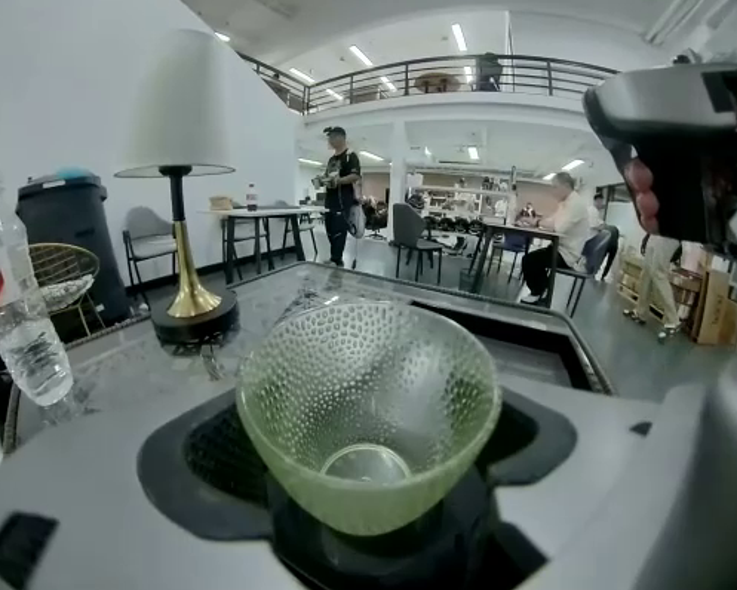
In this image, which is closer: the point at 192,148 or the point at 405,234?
The point at 192,148.

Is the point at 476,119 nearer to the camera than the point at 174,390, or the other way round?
The point at 174,390.

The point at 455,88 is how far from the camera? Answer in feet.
Roughly 10.2ft.

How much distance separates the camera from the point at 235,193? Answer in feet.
Roughly 7.2ft.

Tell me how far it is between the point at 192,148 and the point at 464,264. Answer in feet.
Roughly 11.4ft.

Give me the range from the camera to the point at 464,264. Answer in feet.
Roughly 10.6ft.

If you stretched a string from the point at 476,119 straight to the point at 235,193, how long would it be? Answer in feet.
Roughly 12.6ft.

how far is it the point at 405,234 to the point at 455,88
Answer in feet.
Roughly 12.2ft.

